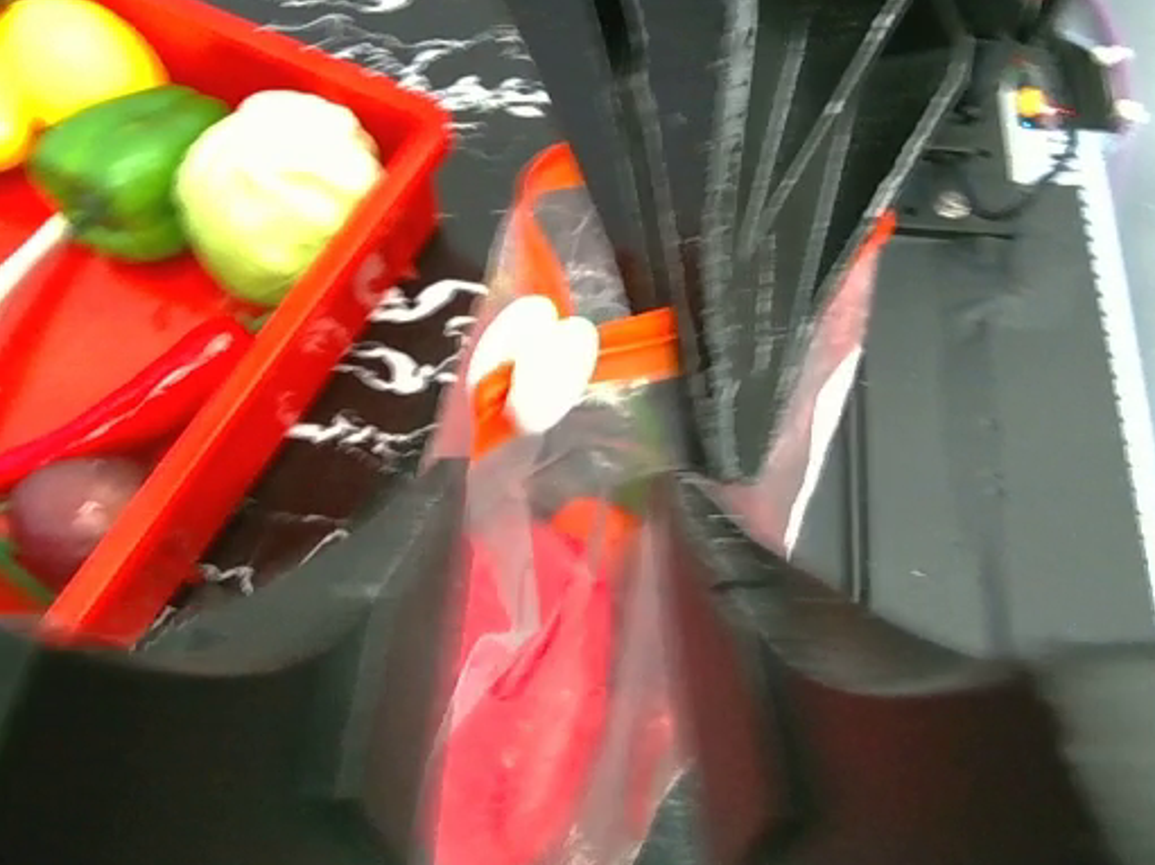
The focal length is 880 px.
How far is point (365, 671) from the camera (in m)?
0.084
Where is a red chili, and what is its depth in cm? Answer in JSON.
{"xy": [159, 398], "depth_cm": 39.6}
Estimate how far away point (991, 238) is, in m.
0.449
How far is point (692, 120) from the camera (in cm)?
11.2
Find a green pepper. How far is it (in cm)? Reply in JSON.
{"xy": [105, 165], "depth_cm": 40.6}
